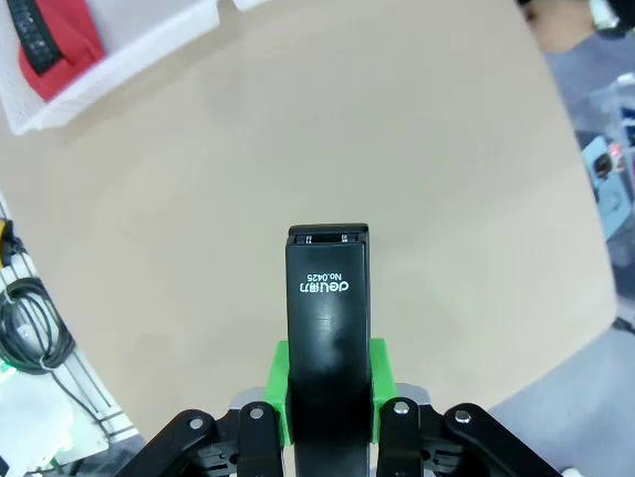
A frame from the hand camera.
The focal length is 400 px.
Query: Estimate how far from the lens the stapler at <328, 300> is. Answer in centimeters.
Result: 12.3 cm from the camera.
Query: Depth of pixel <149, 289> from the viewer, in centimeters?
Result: Roughly 37.7 cm from the viewpoint.
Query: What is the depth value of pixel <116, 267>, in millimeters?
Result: It's roughly 372 mm from the lens.
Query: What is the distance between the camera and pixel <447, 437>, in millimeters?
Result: Estimated at 92 mm.
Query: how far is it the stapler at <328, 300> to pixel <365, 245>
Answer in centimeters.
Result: About 2.1 cm apart.
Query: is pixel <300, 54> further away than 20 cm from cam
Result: Yes
